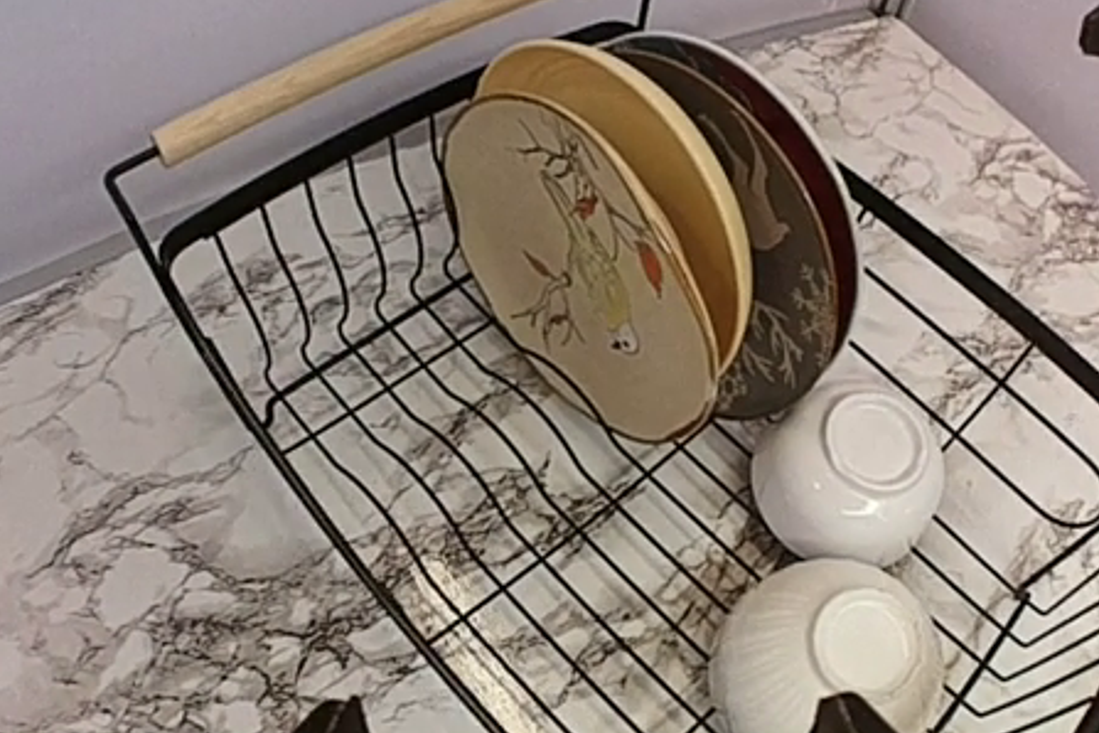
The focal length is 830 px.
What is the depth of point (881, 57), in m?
0.773
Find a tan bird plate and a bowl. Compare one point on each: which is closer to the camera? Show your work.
Tan bird plate: pixel (576, 261), depth ≈ 42.2 cm
Bowl: pixel (827, 626), depth ≈ 34.0 cm
Depths: 34.0 < 42.2
Closer to the camera: bowl
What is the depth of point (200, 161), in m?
0.546
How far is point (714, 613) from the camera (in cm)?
42.6
